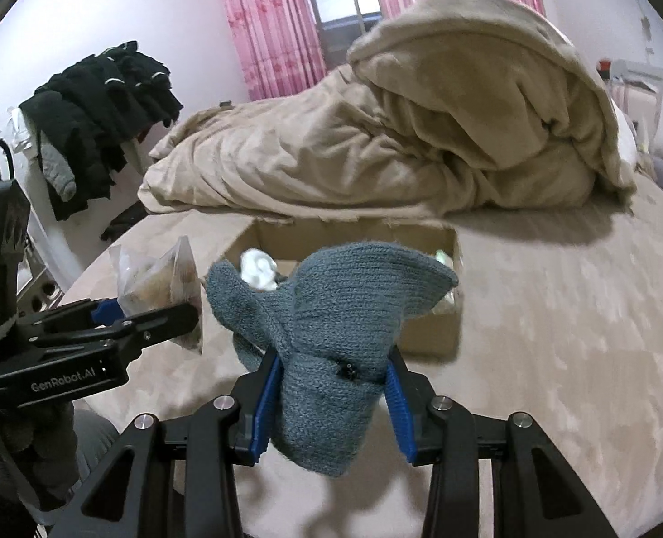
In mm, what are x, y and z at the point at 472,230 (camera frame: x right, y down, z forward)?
(209, -58, 375)

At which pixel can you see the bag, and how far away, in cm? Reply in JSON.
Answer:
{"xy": [158, 275], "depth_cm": 13.9}

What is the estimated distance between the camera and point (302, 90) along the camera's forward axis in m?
2.393

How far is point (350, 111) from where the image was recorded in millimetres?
398

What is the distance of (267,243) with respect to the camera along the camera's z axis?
0.374m

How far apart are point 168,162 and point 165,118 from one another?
1.181 metres

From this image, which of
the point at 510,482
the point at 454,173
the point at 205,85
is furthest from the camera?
the point at 205,85

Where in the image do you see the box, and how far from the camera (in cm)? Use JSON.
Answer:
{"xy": [430, 338], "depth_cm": 21.8}

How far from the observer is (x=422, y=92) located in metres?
0.301

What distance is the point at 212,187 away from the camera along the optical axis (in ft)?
1.900

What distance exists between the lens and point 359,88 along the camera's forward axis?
417 millimetres

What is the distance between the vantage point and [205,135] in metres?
0.642

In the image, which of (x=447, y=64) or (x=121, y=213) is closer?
(x=447, y=64)

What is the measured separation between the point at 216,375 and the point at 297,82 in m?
2.881

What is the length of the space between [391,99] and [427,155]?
0.112 meters

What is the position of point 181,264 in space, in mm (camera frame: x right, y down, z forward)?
(-86, -3, 144)

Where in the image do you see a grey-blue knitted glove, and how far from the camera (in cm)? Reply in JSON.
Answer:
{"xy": [332, 316], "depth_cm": 10.0}

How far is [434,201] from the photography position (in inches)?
16.51

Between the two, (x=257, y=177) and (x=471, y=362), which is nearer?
(x=471, y=362)

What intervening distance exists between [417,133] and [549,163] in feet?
0.773
